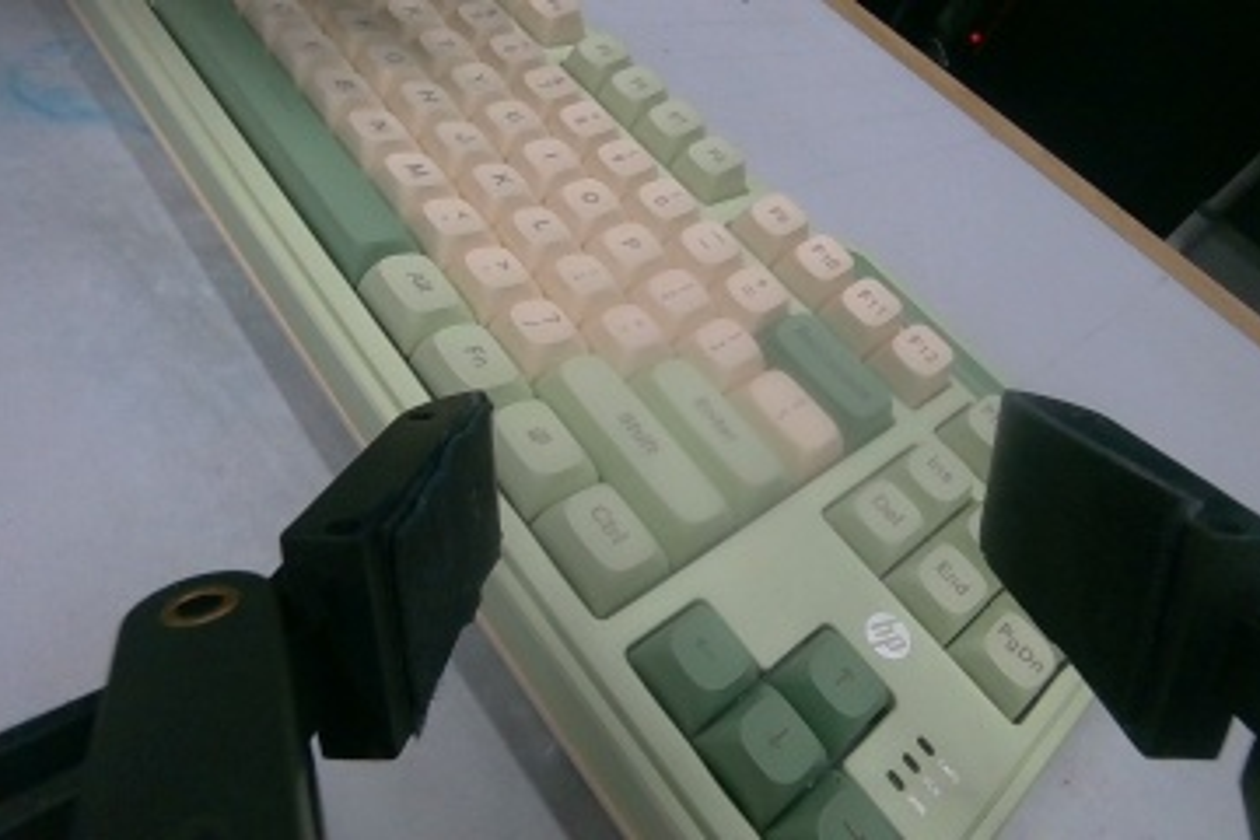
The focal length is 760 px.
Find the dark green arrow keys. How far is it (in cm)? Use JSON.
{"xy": [764, 687], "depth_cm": 13.7}
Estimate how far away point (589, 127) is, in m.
0.219
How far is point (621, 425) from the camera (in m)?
0.159
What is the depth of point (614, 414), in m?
0.161
